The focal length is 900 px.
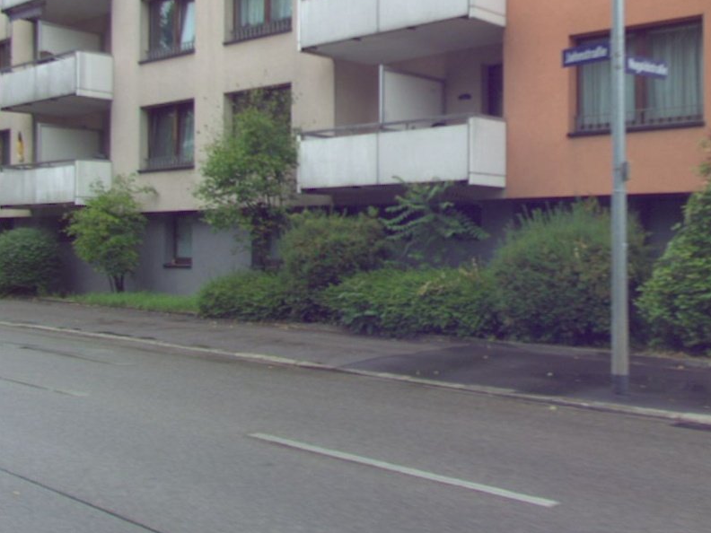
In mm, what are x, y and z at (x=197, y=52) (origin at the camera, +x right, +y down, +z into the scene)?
(-3763, -5010, 21893)

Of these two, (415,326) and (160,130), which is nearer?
(415,326)

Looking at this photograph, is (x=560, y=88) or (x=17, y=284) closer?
(x=560, y=88)

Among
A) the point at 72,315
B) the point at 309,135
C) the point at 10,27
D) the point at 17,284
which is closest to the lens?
the point at 309,135

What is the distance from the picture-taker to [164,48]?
2381cm

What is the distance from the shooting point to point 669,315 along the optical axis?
11.3 meters

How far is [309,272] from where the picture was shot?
645 inches

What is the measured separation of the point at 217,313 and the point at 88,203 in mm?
6443

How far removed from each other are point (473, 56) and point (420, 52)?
1141 millimetres

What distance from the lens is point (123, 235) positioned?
23.3 m

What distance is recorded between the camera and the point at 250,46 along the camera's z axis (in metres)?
20.4

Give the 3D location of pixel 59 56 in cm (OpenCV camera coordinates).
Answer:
(-819, -571, 2596)

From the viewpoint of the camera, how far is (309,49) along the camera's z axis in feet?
58.4

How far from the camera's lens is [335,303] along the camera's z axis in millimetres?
16060

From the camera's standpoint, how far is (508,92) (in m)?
15.4

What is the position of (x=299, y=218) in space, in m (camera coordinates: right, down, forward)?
(-0.98, -0.85, 16.37)

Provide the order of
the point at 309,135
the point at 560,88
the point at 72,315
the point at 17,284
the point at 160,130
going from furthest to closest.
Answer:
the point at 17,284
the point at 160,130
the point at 72,315
the point at 309,135
the point at 560,88

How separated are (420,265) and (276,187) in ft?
13.5

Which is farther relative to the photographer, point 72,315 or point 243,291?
point 72,315

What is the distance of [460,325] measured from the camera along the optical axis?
1409 centimetres

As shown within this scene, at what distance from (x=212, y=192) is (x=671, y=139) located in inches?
370

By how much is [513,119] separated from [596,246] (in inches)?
150

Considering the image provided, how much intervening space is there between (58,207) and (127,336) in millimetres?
10146
